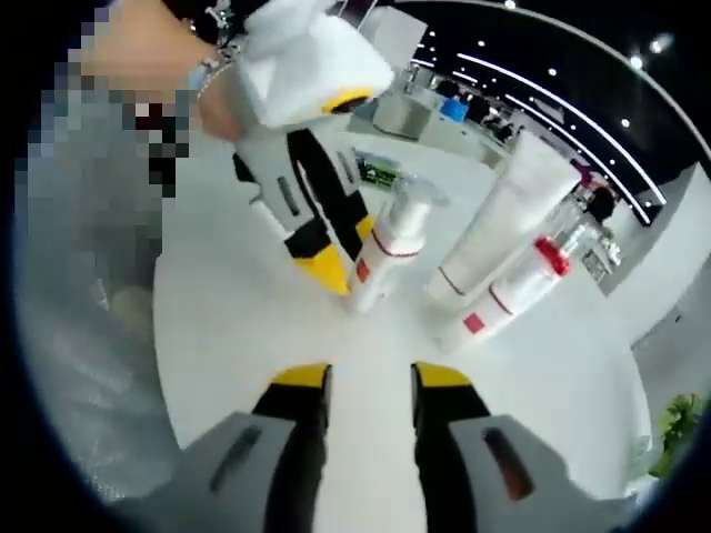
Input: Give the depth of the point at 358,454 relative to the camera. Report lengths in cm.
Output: 11.8
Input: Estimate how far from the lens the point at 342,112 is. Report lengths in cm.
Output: 10.5
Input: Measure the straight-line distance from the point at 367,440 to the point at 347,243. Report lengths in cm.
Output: 15.4
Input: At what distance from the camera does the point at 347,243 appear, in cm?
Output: 19.1
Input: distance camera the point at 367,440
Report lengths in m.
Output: 0.127
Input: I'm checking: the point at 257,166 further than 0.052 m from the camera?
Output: Yes
